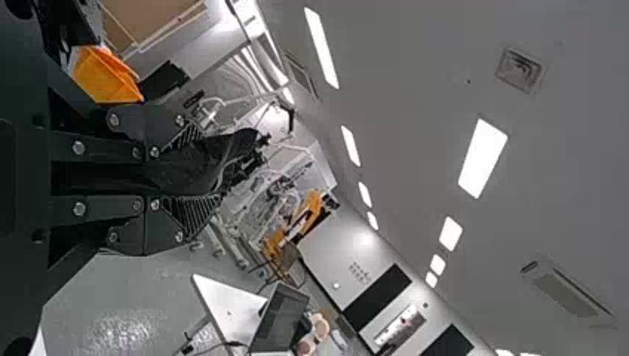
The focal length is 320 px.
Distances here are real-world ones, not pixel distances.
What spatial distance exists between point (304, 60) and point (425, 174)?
8.383 ft

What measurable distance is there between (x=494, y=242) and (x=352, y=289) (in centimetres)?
483.7

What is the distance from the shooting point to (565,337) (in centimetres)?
416.8

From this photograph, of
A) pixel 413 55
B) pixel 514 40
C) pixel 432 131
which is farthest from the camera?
pixel 432 131

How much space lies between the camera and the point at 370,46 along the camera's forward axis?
3.33 meters

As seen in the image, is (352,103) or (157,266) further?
(352,103)

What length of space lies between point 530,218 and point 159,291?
3314 millimetres

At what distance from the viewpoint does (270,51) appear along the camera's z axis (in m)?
6.11

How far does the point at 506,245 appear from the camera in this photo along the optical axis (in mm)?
3820

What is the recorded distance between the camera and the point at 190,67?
5.13 metres

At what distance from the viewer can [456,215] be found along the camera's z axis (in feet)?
14.61

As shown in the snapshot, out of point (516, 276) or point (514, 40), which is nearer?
point (514, 40)

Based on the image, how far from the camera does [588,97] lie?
180.4cm

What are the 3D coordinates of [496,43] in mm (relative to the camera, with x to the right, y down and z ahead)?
(1135, -854, 2053)

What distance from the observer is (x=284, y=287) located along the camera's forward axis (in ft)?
3.66

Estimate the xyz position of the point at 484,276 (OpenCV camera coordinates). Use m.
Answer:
(2.631, 1.601, 5.112)

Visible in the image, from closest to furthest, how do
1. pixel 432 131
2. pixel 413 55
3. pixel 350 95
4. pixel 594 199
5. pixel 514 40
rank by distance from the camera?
pixel 514 40 → pixel 594 199 → pixel 413 55 → pixel 432 131 → pixel 350 95

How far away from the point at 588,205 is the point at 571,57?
1.24 m

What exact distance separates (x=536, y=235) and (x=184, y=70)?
5.25m

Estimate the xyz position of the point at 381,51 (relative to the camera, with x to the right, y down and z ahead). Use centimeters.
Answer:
(62.1, -124.9, 319.7)

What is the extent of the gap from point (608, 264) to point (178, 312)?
3424mm

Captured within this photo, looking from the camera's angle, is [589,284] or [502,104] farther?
[589,284]

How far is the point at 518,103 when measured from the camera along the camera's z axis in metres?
2.24
